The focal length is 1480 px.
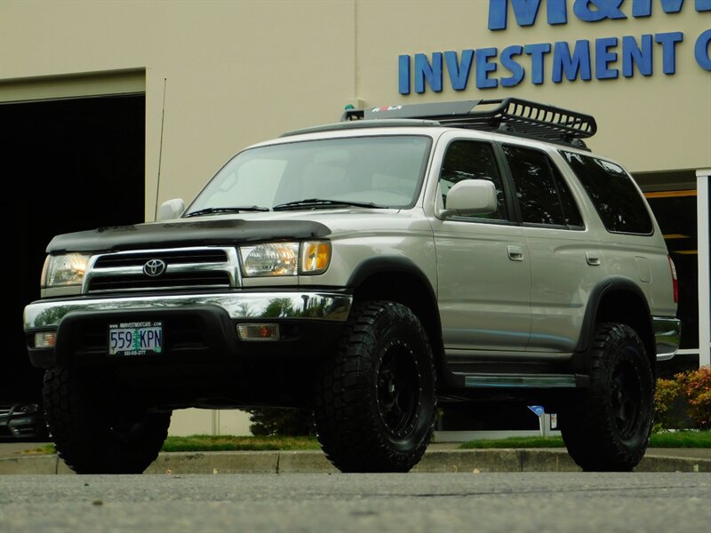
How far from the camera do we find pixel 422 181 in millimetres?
8297

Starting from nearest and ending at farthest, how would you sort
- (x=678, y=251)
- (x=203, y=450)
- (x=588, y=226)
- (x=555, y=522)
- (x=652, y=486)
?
(x=555, y=522) < (x=652, y=486) < (x=588, y=226) < (x=203, y=450) < (x=678, y=251)

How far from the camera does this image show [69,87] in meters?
20.4

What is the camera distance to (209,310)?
7137 millimetres

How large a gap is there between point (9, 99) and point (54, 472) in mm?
8747

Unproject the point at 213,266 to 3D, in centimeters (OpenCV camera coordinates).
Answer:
(-71, 0, 734)

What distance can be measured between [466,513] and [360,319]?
117 inches

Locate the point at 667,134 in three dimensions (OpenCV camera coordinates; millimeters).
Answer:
(3564, -1506, 16844)

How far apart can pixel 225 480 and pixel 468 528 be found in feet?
8.55

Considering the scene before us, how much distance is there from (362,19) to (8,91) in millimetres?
5599

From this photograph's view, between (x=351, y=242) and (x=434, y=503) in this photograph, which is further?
(x=351, y=242)

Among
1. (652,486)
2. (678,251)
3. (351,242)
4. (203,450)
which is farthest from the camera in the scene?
(678,251)

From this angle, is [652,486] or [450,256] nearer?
[652,486]

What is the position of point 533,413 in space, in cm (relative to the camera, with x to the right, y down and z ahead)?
(213, 176, 1764)

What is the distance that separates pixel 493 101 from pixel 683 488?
14.3ft

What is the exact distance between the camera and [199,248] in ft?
24.3

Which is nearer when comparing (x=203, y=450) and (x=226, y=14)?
(x=203, y=450)

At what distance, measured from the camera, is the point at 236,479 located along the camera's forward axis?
665 cm

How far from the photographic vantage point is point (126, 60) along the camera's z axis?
19.7 metres

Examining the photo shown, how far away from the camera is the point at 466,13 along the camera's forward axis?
17.8 m

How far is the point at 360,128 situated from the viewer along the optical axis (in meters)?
9.00

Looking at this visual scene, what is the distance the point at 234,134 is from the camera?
61.8ft

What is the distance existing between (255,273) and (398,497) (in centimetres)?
244
